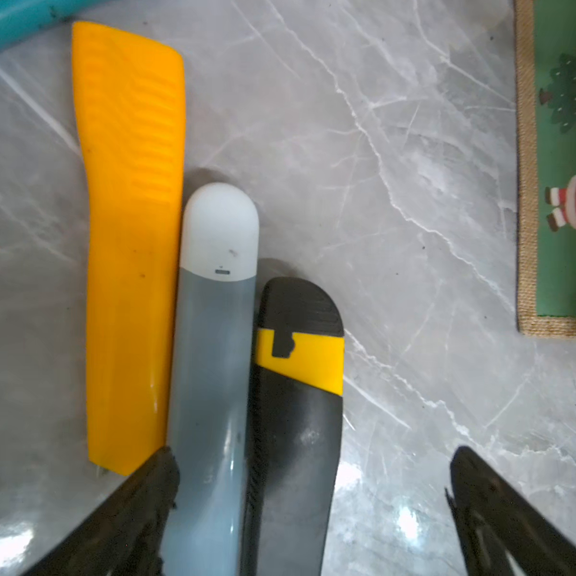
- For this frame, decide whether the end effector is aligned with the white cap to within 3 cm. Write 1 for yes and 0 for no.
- 0
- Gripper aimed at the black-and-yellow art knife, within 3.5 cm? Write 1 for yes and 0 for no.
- 1
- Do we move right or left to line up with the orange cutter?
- Left for the orange cutter.
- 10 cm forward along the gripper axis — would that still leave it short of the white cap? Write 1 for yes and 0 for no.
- 0
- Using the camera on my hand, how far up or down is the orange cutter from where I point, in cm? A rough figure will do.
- 5 cm up in the tool frame.
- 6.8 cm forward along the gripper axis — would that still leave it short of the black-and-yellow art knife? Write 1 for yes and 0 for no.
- 0
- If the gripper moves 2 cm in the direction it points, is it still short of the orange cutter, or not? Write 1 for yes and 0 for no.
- 1
